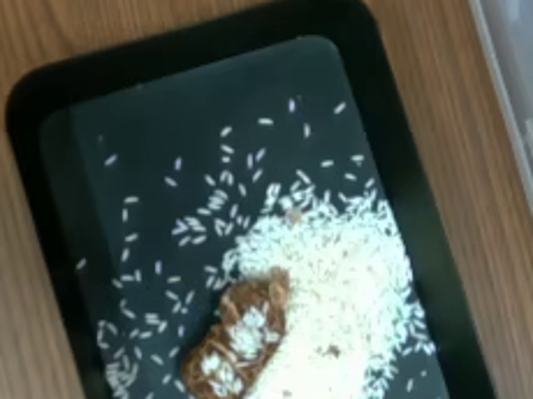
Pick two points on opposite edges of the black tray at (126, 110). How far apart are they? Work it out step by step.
Physical size ≈ 19.7 cm
Edge pixels: (78, 359), (445, 246)
Size in pixels = √((445 − 78)² + (359 − 246)²) = 384 px
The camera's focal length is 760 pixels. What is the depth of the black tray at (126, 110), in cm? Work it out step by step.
Distance = focal length × physical size ÷ size in pixels = 760 × 19.7 ÷ 384 = 39.0 cm
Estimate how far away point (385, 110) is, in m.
0.387
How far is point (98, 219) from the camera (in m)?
0.394
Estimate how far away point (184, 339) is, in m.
0.390
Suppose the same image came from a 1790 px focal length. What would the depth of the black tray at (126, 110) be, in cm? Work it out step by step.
Distance = focal length × physical size ÷ size in pixels = 1790 × 19.7 ÷ 384 = 91.8 cm
